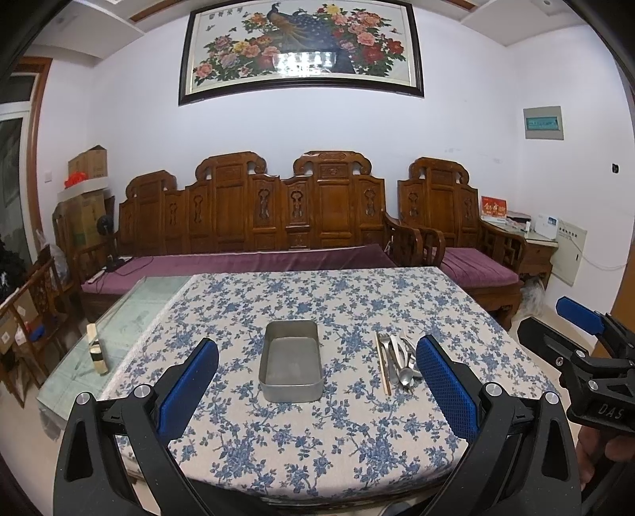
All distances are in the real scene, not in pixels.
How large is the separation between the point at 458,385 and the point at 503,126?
7.976ft

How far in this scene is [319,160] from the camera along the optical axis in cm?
151.0

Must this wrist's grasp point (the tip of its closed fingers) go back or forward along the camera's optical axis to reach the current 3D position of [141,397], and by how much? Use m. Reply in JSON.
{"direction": "back", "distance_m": 0.070}

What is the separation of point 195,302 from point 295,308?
0.35 meters

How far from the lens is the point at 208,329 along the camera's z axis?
633mm

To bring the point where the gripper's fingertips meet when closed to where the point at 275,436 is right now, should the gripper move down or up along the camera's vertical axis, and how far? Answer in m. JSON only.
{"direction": "down", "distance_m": 0.254}

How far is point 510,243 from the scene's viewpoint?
1226mm

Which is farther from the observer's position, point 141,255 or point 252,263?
point 141,255

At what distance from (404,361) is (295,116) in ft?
5.19

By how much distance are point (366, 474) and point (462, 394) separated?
1.128 ft

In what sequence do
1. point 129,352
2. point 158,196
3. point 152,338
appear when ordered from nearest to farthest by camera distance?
point 129,352, point 152,338, point 158,196

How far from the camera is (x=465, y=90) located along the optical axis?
129.9cm

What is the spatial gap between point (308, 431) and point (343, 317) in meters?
0.37

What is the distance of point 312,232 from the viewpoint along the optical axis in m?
1.59

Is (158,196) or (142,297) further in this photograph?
(158,196)

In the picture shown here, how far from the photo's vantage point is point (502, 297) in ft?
3.73

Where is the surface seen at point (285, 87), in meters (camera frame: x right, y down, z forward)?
(-0.217, -1.258, 1.324)

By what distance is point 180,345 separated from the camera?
1.835ft

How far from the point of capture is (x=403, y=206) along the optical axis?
1.60 m

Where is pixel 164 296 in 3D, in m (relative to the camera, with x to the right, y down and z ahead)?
(-0.580, 0.101, 0.797)

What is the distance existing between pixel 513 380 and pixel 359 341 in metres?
0.42

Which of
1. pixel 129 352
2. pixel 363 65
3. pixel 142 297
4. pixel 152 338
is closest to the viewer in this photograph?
pixel 129 352

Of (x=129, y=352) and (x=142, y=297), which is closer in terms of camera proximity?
(x=129, y=352)

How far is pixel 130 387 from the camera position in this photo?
1.296 feet

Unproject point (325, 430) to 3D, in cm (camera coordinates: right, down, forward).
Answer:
(1.5, 28.2, 36.3)

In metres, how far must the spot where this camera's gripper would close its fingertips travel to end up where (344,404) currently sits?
0.37

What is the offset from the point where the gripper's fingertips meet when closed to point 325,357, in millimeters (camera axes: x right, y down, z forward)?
(19, 169, 411)
